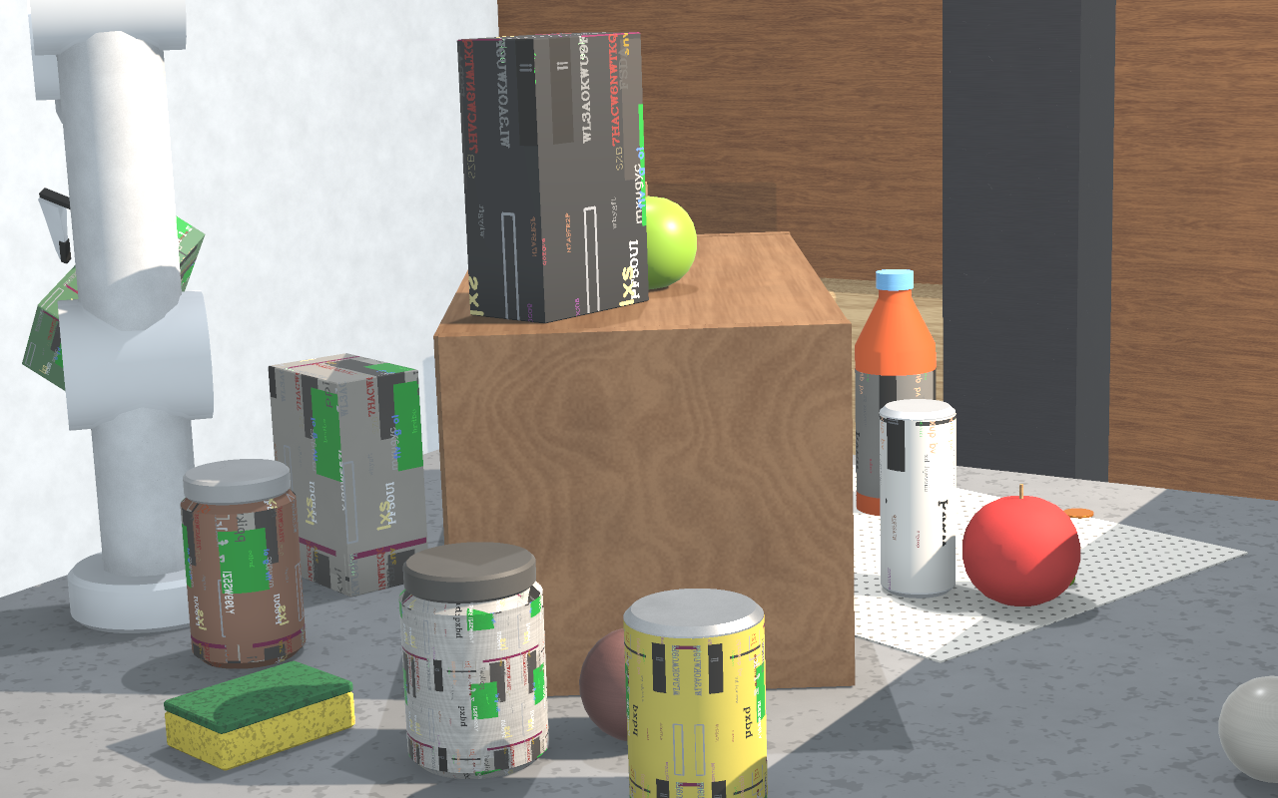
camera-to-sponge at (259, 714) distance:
116 cm
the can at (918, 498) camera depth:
140 cm
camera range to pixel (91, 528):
410 cm
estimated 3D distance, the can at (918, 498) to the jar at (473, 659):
42 cm
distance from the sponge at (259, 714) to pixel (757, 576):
31 cm
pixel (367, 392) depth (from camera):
145 cm
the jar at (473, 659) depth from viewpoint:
111 cm
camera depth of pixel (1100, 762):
112 cm
